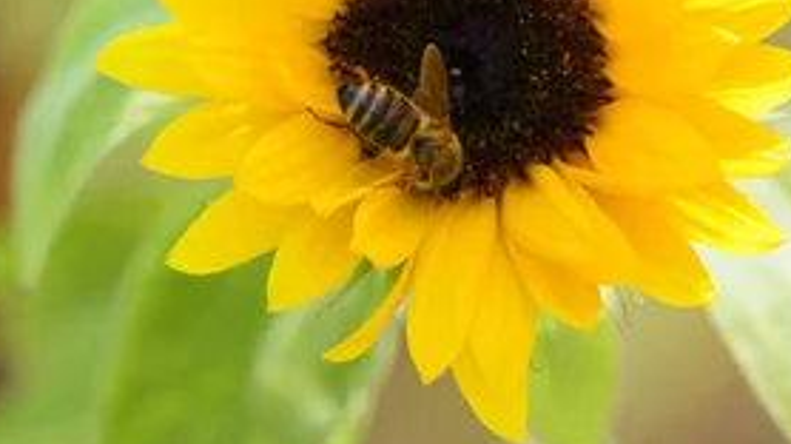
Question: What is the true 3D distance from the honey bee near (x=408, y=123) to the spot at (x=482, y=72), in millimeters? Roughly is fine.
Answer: 21 millimeters

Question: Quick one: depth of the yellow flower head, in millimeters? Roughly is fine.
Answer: 310 millimeters

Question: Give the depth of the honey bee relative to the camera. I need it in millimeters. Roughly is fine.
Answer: 292 millimeters

